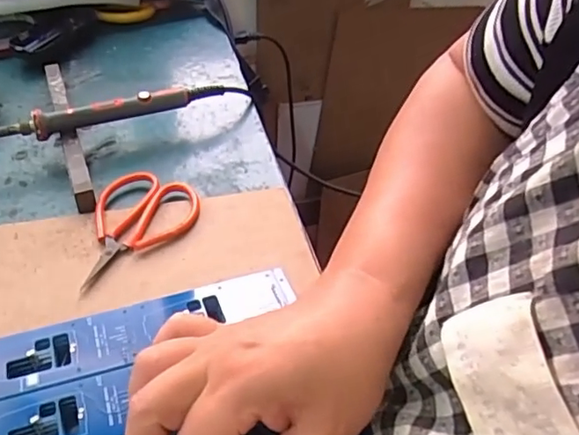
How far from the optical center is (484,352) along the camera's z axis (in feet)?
0.706

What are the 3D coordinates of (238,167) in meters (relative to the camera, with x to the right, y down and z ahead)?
(-0.045, -0.041, 0.450)

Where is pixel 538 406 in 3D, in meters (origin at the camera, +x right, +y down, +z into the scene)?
(0.078, 0.061, 0.198)

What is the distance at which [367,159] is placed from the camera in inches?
40.36

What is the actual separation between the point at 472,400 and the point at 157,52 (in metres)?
0.490

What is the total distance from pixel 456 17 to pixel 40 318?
794mm

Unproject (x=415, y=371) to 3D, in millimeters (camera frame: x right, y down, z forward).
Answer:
(53, 67, 257)

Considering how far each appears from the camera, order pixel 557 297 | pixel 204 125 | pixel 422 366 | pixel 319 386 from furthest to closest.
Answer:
pixel 204 125 > pixel 422 366 > pixel 319 386 > pixel 557 297

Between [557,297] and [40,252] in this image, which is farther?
[40,252]

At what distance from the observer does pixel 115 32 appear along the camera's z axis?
60.6 centimetres

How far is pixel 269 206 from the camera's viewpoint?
1.380 ft

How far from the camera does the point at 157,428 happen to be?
227mm

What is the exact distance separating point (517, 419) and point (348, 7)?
77.9cm

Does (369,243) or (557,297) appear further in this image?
(369,243)

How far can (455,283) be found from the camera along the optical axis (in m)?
0.240

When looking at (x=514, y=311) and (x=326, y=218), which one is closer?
(x=514, y=311)

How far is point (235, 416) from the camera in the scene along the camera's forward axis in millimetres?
217

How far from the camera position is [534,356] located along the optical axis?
0.659ft

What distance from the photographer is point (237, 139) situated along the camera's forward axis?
48.1cm

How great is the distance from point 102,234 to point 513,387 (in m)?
0.274

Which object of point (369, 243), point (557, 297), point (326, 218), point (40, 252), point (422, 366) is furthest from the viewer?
point (326, 218)

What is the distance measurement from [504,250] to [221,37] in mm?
456

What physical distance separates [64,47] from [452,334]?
0.519 metres
